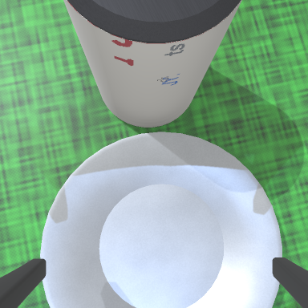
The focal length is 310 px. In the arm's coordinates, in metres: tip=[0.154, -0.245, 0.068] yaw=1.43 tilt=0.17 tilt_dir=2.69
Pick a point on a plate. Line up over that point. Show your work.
Plate: pixel (161, 229)
Where the gripper would land: (154, 249)
Gap right in the image ~ 0.004 m
Gap up in the image ~ 0.013 m
Image right, in the arm's axes = (cos(yaw), sin(yaw)) = (cos(1.43), sin(1.43)) = (0.140, 0.990)
Image up, in the arm's axes = (-sin(yaw), cos(yaw)) = (-0.990, 0.140)
Move = gap right * image right + gap up * image up = 0.004 * (0.140, 0.990) + 0.013 * (-0.990, 0.140) = (-0.012, 0.006) m
Goal = tip + move = (0.154, -0.245) + (-0.012, 0.006) = (0.142, -0.239) m
Distance to move = sqrt((-0.012)**2 + 0.006**2) = 0.013 m
Lined up before moving (within 0.02 m)? 0.013 < 0.02, so yes
